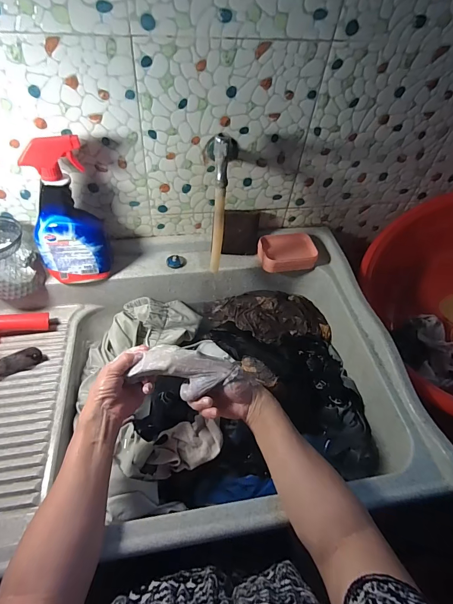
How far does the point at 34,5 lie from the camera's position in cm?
42.0

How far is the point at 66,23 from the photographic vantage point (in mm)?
440

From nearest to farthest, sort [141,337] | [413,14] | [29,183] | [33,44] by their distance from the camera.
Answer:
[33,44] → [413,14] → [29,183] → [141,337]

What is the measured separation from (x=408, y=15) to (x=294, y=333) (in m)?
0.564

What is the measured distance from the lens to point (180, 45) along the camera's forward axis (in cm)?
48.5

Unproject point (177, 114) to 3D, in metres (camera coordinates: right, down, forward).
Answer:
(-0.083, -0.312, 0.555)

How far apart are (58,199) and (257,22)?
0.403m

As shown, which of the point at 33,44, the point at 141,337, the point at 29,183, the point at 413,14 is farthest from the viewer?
the point at 141,337

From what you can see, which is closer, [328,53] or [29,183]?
[328,53]

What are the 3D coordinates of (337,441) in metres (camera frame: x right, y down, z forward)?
(0.196, 0.249, 0.593)

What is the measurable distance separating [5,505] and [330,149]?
801 millimetres

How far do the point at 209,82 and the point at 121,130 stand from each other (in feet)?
0.530

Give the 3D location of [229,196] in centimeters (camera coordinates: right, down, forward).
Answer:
(0.6, -21.9, 69.9)

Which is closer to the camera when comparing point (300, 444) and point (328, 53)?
point (300, 444)

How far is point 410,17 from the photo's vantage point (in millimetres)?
515

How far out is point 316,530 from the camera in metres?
0.392

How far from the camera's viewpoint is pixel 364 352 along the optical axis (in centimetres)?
63.5

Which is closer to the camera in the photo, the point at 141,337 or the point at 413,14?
the point at 413,14

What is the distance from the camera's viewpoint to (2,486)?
1.526 ft

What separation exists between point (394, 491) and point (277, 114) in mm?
622

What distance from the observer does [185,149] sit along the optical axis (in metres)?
0.604

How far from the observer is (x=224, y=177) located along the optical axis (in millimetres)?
566

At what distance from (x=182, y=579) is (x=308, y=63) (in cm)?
75.2
